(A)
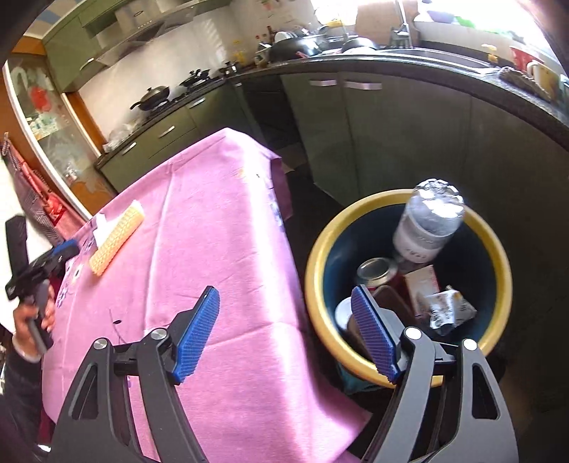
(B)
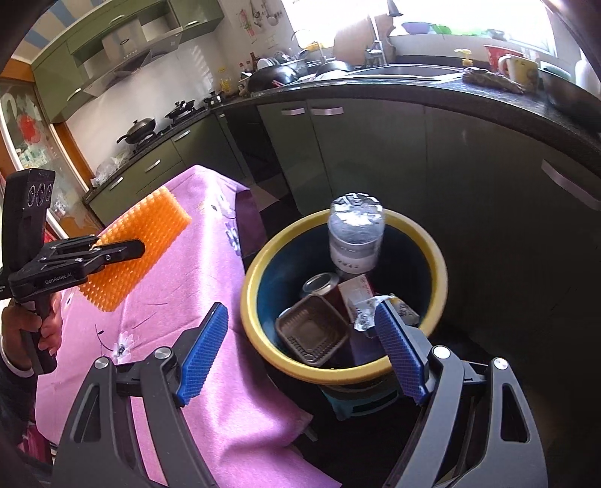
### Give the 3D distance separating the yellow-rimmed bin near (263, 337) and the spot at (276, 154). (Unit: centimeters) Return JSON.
{"result_cm": 101.9}

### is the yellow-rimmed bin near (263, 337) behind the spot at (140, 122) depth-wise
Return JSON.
{"result": false}

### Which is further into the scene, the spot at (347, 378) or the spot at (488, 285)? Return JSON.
{"result": "spot at (488, 285)"}

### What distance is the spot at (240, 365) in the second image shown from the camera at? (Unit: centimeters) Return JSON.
{"result_cm": 21.1}

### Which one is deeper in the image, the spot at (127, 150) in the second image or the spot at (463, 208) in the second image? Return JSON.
{"result": "spot at (127, 150) in the second image"}

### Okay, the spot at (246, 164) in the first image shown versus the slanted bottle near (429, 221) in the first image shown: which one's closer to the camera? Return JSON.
{"result": "slanted bottle near (429, 221) in the first image shown"}

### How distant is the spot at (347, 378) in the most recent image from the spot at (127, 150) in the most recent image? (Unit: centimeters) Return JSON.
{"result_cm": 237.5}

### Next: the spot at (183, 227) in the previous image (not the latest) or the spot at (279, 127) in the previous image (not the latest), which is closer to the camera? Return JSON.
{"result": "spot at (183, 227) in the previous image (not the latest)"}

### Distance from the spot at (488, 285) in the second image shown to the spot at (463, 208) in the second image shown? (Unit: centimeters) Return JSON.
{"result_cm": 20.9}

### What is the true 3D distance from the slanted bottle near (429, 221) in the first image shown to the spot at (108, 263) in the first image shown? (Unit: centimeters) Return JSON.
{"result_cm": 46.5}

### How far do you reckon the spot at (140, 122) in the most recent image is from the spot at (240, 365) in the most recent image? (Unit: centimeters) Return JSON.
{"result_cm": 206.8}

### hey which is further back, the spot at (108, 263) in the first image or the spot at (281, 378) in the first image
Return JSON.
{"result": "spot at (108, 263) in the first image"}

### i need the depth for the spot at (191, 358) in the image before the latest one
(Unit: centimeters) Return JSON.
{"result_cm": 7.4}

